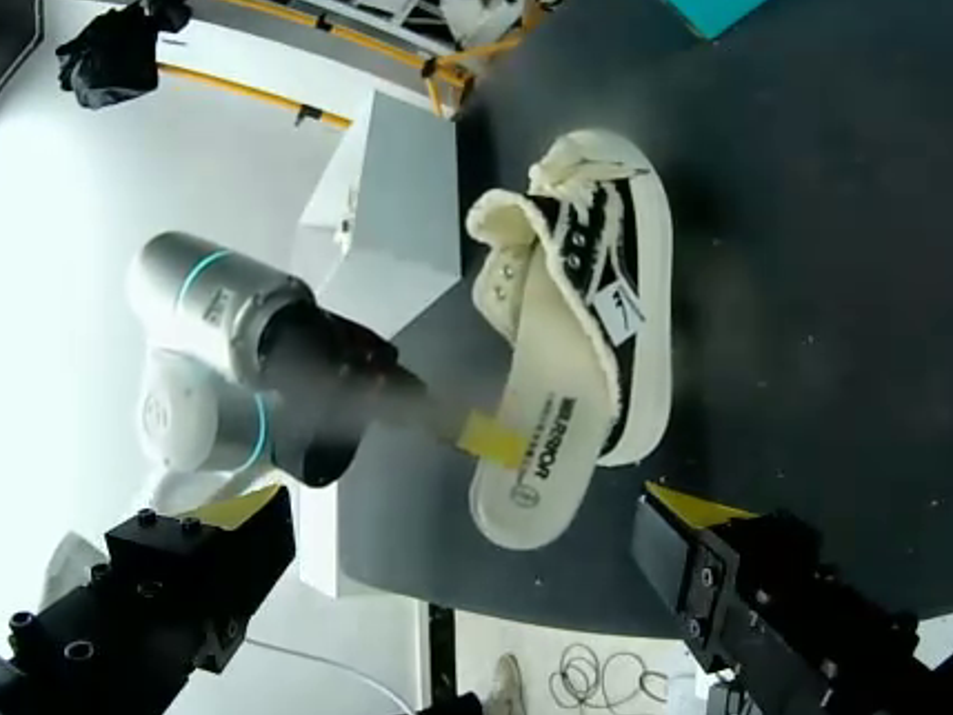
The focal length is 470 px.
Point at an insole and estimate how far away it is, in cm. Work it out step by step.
Pixel: (556, 396)
Edge pixels: (504, 393), (610, 421)
Size in the image = √((610 − 504)² + (421 − 393)²) = 110 px
Actual size ≈ 6.5 cm
Distance = focal length × actual size / size in the image = 470 × 6.5 / 110 = 27.8 cm
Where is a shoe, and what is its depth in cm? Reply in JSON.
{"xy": [505, 713], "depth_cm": 121.2}
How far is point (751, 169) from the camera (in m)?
0.257
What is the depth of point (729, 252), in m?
0.266
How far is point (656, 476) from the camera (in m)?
0.280
